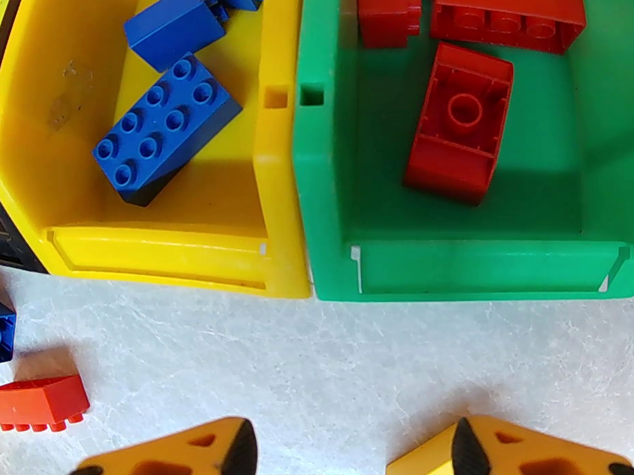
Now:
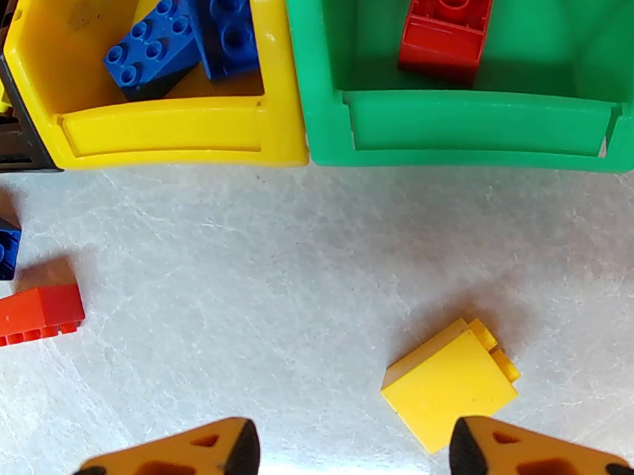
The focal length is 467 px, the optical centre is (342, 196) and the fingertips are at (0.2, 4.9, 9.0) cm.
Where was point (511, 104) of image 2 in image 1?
[519, 252]
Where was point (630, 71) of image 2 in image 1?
out of view
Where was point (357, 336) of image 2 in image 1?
[359, 438]
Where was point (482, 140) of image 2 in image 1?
[487, 282]
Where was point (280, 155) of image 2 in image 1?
[284, 292]
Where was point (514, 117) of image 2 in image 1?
[522, 265]
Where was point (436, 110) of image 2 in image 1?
[445, 260]
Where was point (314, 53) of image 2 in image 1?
[323, 218]
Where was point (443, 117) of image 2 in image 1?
[452, 266]
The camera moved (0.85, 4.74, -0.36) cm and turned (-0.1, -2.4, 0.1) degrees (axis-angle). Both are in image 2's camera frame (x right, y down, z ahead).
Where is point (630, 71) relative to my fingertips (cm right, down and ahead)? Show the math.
Same point in image 1: out of view, so can't triangulate
Depth by eye ≈ 12.8 cm
Right of the camera ≈ 9.6 cm
Down from the camera ≈ -4.2 cm
Offset = (right, down, depth) − fingertips = (9.6, -4.2, 12.8) − (0.2, 4.9, 9.0) = (9.4, -9.1, 3.8) cm
Between the fingers? no
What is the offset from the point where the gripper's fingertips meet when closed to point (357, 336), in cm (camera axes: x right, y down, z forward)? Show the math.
Same point in image 1: (359, 438)
Lens distortion: too large to triangulate
Depth by eye ≈ 18.4 cm
Right of the camera ≈ 0.6 cm
Down from the camera ≈ 5.7 cm
Offset = (right, down, depth) − fingertips = (0.6, 5.7, 18.4) − (0.2, 4.9, 9.0) = (0.4, 0.8, 9.4) cm
Between the fingers? no
